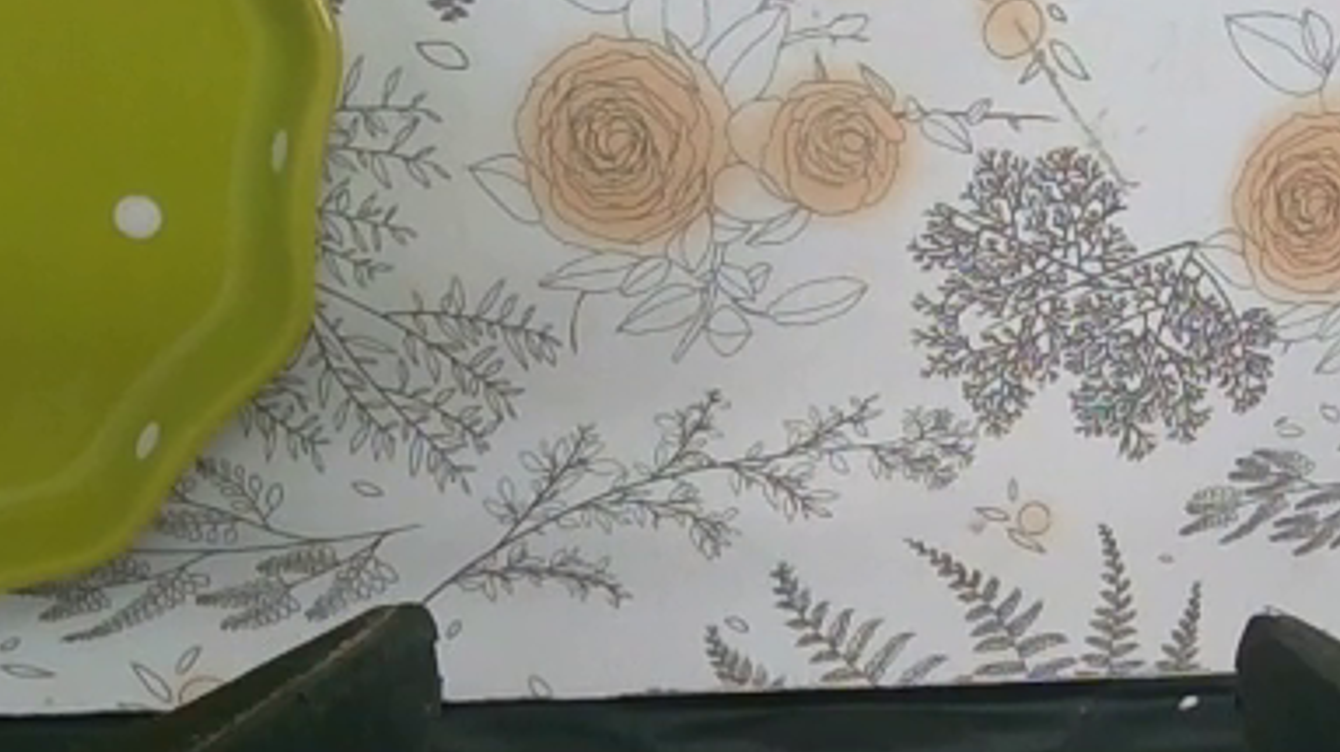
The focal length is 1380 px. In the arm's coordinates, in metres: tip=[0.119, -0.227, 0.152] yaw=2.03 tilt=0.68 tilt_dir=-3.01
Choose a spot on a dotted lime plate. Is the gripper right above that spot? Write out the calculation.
Dotted lime plate: at (47, 47)
Going straight down, the gripper lands at: (672, 415)
Offset right in the image ~ -0.105 m
Offset up in the image ~ 0.069 m
Image right, in the arm's axes = (cos(yaw), sin(yaw)) = (cos(2.03), sin(2.03)) = (-0.443, 0.896)
Image up, in the arm's axes = (-sin(yaw), cos(yaw)) = (-0.896, -0.443)
Move = offset right * image right + offset up * image up = -0.105 * (-0.443, 0.896) + 0.069 * (-0.896, -0.443) = (-0.015, -0.125) m
Goal = tip + move = (0.119, -0.227) + (-0.015, -0.125) = (0.104, -0.352) m
Distance to move = sqrt((-0.015)**2 + (-0.125)**2) = 0.126 m
Lined up (within 0.02 m)? 0.126 >= 0.02, so no
